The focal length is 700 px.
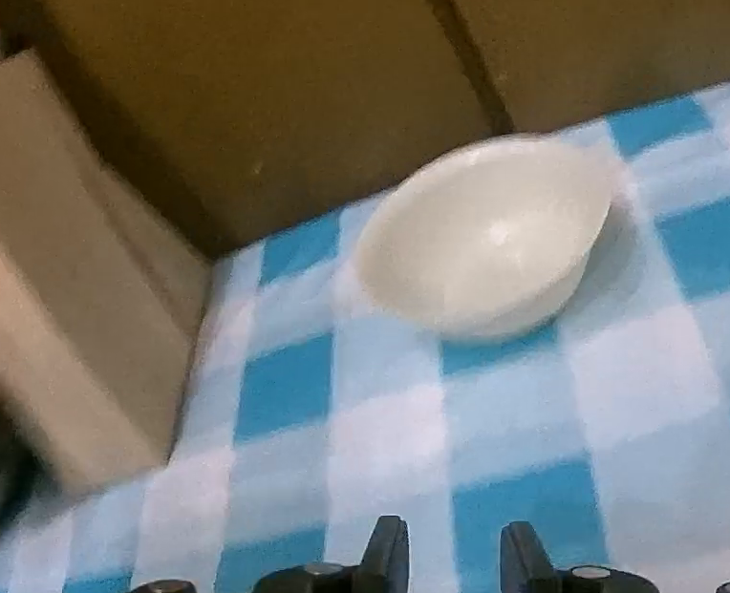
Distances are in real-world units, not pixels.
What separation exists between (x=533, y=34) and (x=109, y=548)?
1.146 feet

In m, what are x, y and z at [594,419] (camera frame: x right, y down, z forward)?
(0.087, 0.046, 0.258)

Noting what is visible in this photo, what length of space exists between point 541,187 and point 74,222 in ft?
0.769

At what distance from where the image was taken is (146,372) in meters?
0.365

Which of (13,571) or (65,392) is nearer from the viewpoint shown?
(65,392)

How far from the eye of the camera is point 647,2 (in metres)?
0.339

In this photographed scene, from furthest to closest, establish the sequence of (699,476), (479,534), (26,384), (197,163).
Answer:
1. (197,163)
2. (26,384)
3. (479,534)
4. (699,476)

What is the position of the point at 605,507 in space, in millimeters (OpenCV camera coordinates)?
(83, 73, 232)

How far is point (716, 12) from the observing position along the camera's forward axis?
13.26 inches

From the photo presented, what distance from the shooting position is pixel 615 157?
0.358 m

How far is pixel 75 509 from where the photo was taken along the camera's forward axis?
37.0 cm

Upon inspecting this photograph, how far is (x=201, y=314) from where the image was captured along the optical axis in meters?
0.436

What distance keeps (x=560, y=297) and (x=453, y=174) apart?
9.0 centimetres

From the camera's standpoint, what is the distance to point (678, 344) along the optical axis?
26.2 centimetres

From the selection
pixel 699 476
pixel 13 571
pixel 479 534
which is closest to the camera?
pixel 699 476

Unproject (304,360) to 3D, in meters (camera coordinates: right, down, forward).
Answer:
(-0.031, 0.032, 0.360)

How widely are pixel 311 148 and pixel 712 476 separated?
0.967 ft

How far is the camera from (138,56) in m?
0.381

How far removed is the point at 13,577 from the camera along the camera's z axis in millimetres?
361

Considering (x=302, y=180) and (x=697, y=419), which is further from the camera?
(x=302, y=180)

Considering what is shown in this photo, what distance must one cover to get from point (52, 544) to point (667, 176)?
386 mm

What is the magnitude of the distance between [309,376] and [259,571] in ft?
0.336

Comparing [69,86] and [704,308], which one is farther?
[69,86]
